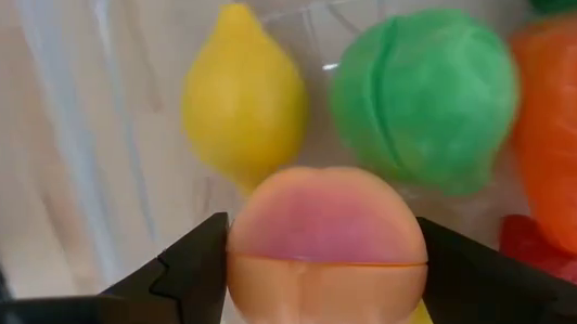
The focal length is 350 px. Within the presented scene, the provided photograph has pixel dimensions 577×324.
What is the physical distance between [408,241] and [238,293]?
4.2 cm

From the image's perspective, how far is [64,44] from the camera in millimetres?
165

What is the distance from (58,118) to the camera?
0.581ft

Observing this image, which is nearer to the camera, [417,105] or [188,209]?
[417,105]

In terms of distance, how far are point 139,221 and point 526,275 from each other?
0.549 ft

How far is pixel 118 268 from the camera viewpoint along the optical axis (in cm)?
19.3

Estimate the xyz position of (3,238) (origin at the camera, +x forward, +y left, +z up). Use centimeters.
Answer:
(21.0, 17.4, -4.7)

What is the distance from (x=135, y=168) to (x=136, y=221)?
0.096ft

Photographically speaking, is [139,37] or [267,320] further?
[139,37]

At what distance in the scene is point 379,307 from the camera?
77 millimetres

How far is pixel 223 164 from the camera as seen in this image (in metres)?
0.11

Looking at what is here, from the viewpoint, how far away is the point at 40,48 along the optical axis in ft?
0.55

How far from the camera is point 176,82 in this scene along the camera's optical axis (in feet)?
0.51

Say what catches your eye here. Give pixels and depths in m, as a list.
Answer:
- pale reddish apple [327, 258]: 0.077 m

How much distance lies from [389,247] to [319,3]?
96 mm

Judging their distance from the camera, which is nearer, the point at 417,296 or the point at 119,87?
the point at 417,296

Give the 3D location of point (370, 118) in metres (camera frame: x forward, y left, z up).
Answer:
(0.094, -0.022, 0.011)

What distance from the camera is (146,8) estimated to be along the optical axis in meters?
0.15
